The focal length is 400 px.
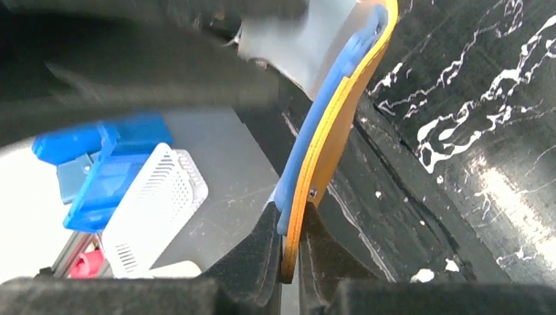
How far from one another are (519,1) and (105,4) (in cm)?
33.2

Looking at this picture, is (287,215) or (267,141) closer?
(287,215)

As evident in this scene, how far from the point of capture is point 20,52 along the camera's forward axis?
126 mm

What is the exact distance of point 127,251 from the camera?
27.70 inches

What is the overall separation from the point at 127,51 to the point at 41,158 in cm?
65.0

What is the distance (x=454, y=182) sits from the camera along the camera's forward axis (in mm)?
354

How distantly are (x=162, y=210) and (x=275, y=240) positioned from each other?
57.0cm

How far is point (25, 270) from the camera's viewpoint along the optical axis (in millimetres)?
949

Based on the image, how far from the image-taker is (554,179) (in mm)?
304

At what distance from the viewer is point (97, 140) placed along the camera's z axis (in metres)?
0.708

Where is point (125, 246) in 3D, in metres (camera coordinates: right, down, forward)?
(-0.267, 0.158, 0.708)

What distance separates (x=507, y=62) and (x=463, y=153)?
8.5 centimetres

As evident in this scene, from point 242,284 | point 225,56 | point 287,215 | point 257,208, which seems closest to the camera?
point 242,284

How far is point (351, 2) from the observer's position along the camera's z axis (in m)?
0.112

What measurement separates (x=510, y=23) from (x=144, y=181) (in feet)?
1.690

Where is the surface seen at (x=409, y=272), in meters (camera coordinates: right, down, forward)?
(0.132, 0.115, 0.389)

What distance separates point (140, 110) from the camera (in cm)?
13.2

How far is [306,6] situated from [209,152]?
468mm

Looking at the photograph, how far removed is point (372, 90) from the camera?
1.317 ft

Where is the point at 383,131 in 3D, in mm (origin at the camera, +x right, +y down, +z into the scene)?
(109, -26, 403)

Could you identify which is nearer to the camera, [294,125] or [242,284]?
[242,284]

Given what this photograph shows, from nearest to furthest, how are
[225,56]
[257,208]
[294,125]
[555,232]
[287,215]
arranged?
1. [287,215]
2. [225,56]
3. [555,232]
4. [294,125]
5. [257,208]

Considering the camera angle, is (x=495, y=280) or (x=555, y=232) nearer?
(x=555, y=232)
